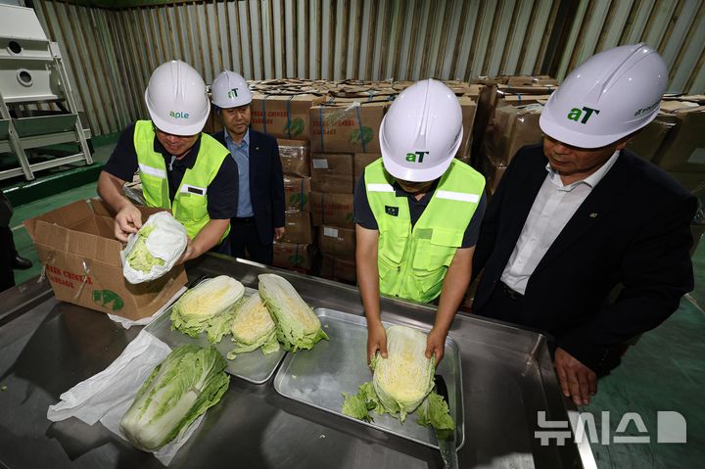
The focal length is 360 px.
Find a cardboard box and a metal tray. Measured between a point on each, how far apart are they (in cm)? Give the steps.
Cardboard box: pixel (95, 262), depth ~ 83.0 cm
Metal tray: pixel (352, 371), depth ~ 81.9 cm
Offset in the image plane ~ 65.0 cm
Depth offset = 83.0 - 81.9 = 1.1 cm
Total distance = sqrt(offset in the image plane**2 + depth offset**2) = sqrt(65.0**2 + 1.1**2) = 65.0 cm
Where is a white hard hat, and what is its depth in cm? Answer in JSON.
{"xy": [606, 97], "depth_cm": 80.6}
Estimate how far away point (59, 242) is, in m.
0.84
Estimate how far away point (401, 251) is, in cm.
100.5
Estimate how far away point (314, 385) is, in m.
0.79
